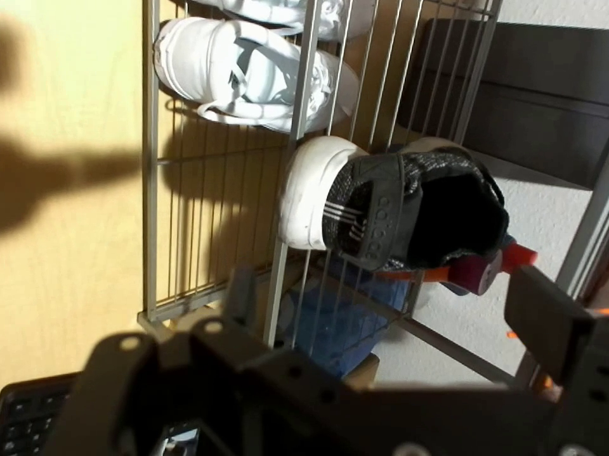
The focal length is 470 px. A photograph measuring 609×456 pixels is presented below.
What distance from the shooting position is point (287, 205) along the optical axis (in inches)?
14.72

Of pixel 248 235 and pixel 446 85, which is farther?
pixel 446 85

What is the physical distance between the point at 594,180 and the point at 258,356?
27.75 inches

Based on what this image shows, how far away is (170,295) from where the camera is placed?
609mm

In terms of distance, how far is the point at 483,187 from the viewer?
1.218ft

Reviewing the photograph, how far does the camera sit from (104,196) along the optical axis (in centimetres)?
48.4

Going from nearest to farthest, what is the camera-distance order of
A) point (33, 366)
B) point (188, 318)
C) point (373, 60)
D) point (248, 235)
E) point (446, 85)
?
point (33, 366)
point (188, 318)
point (248, 235)
point (373, 60)
point (446, 85)

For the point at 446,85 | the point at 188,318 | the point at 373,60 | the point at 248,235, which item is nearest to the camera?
the point at 188,318

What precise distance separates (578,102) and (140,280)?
2.097ft

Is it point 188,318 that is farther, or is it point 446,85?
point 446,85

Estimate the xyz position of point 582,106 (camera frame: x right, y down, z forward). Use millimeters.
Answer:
(387, -169, 661)

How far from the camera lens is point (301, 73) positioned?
13.74 inches

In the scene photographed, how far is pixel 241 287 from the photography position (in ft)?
0.448

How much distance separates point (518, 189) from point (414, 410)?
892 millimetres

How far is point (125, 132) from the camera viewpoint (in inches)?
18.71

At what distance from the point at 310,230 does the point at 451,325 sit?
0.839 metres

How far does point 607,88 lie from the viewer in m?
0.637

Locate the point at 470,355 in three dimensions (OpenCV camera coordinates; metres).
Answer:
(0.213, 0.165, 0.604)

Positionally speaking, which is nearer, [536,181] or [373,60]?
[373,60]

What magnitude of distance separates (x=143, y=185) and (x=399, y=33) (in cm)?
50.7

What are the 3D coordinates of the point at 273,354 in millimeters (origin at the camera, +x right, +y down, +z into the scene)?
(-7, 27, 97)

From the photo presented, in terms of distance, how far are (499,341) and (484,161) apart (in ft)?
1.436

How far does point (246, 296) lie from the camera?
132 millimetres
